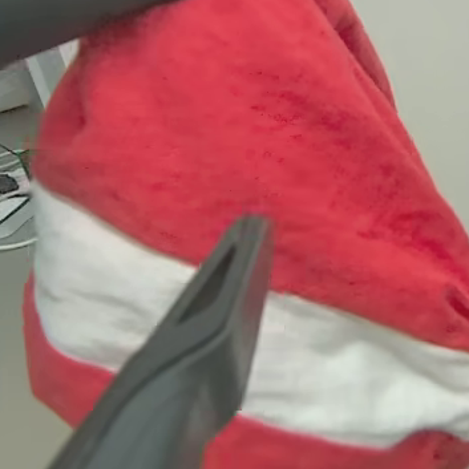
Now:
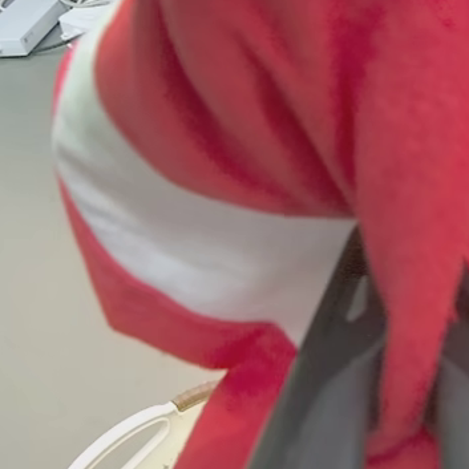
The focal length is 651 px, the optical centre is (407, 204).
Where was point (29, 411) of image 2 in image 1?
out of view
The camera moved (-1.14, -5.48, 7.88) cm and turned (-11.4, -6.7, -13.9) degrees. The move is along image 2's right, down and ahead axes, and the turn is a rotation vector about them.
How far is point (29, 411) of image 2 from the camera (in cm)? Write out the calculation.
Same point in image 1: out of view, so can't triangulate
Depth by eye ≈ 61.1 cm
